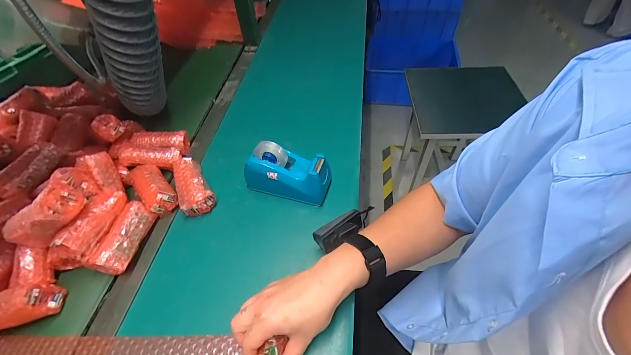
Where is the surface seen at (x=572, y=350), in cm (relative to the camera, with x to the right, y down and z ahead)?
(19.5, 13.2, 21.8)

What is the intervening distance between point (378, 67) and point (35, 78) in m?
1.406

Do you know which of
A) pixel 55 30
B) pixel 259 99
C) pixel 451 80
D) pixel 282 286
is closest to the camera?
pixel 282 286

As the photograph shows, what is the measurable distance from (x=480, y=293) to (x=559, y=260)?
127 millimetres

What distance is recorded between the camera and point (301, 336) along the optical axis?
31.2 cm

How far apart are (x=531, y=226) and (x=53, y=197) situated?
0.524 meters

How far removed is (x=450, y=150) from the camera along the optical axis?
5.026 feet

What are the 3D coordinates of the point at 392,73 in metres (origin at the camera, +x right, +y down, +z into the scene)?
(0.428, -0.575, 1.587)

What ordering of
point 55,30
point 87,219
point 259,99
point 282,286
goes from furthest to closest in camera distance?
point 259,99 → point 55,30 → point 87,219 → point 282,286

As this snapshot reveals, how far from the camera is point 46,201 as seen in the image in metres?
0.353

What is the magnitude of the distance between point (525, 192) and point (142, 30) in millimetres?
488

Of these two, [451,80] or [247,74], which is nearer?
[247,74]

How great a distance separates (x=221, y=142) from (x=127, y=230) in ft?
0.761

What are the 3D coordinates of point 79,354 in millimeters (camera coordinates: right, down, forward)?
(-287, 216, 348)

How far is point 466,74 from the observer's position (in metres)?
1.141

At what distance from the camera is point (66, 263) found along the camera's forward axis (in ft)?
1.334

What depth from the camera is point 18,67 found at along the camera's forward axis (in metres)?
0.628

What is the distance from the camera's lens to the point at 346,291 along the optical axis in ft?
1.089

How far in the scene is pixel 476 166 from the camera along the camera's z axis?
0.345 meters

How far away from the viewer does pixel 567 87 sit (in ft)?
0.828

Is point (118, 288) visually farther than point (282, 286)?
Yes

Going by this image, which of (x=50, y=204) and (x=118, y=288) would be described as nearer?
(x=50, y=204)

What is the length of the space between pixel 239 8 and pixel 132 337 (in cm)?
68.4
